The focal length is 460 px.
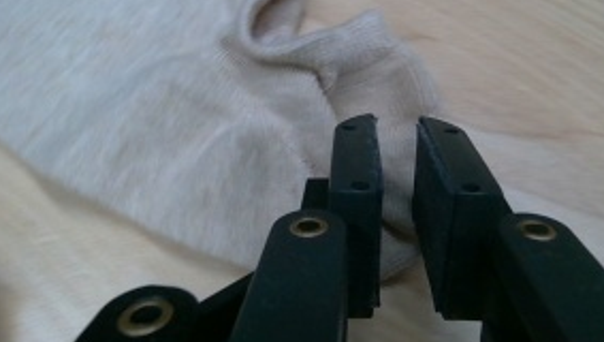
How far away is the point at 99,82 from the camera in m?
0.120

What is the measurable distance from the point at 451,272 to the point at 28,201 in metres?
0.104

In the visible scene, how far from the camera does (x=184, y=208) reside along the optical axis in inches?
4.00

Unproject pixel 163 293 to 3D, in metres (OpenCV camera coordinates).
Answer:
(-0.018, 0.016, 0.066)

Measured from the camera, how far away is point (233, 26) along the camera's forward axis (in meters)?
0.123

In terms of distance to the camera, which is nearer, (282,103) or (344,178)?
(344,178)

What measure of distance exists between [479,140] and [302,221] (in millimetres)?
67

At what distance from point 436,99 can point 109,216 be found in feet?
0.271

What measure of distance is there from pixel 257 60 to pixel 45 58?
0.182 ft

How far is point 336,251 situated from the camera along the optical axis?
0.064m

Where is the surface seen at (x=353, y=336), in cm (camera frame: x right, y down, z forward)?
(1.1, 3.6, 10.1)

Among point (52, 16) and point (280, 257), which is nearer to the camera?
point (280, 257)

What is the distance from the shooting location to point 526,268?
0.192 ft

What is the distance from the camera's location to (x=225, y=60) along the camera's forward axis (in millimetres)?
117

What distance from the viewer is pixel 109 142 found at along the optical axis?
0.110 metres

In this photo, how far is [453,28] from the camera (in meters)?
0.132

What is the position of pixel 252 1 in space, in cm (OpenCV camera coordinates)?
(-1.3, -4.6, 12.4)

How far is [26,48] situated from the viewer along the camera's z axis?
5.06 inches

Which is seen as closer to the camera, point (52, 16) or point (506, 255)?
point (506, 255)

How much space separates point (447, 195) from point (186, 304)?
42 millimetres

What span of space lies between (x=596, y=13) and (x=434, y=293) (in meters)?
0.109

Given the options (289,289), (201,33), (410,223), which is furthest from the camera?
(201,33)

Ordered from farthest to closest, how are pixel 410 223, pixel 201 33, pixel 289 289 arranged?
pixel 201 33 > pixel 410 223 > pixel 289 289
